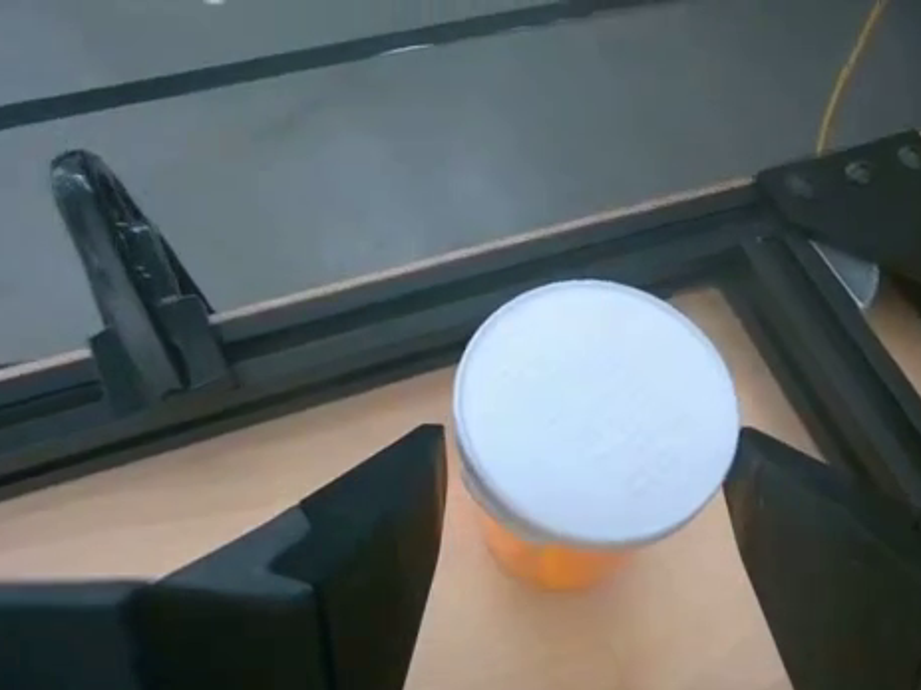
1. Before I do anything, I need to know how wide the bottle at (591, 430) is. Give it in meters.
It's about 0.044 meters across.
